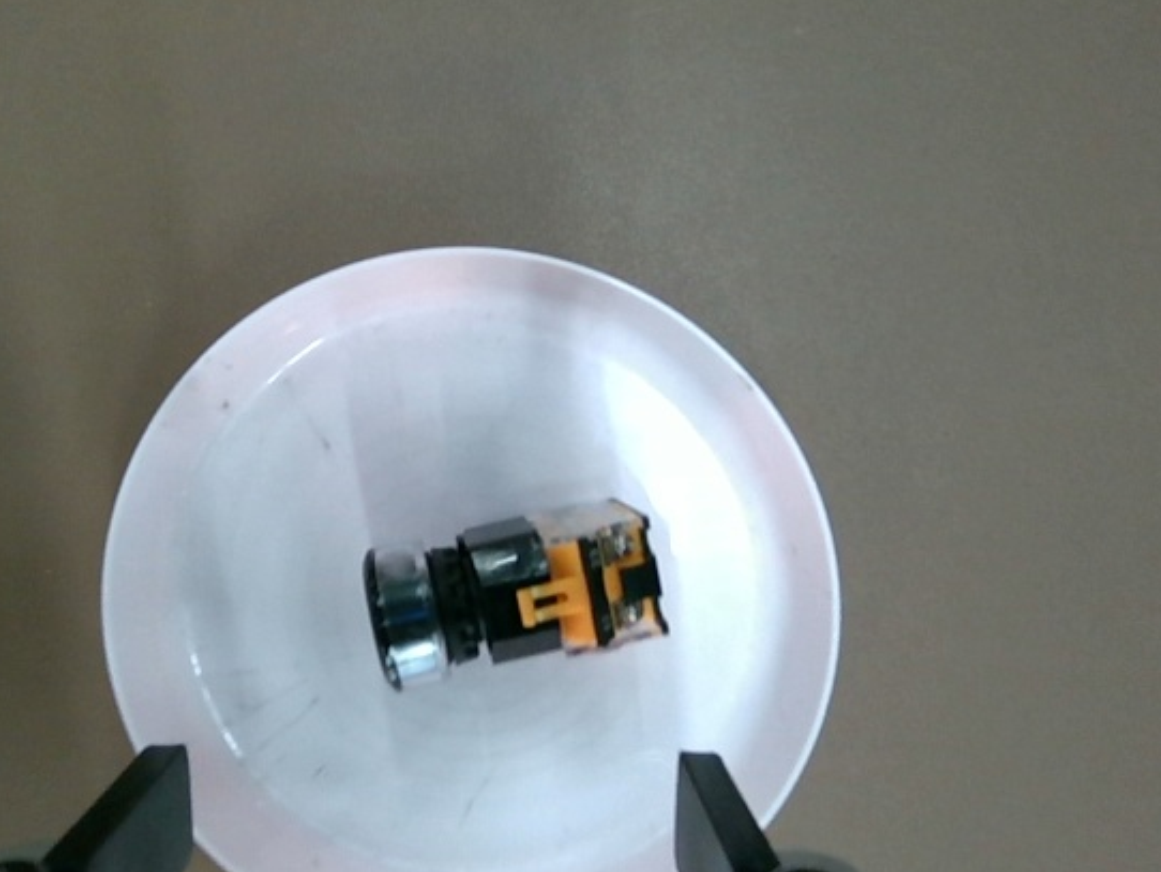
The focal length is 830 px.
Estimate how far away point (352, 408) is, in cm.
21.8
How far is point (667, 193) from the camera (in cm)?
21.1
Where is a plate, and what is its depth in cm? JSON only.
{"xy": [427, 393], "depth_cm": 21.7}
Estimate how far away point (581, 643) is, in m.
0.191
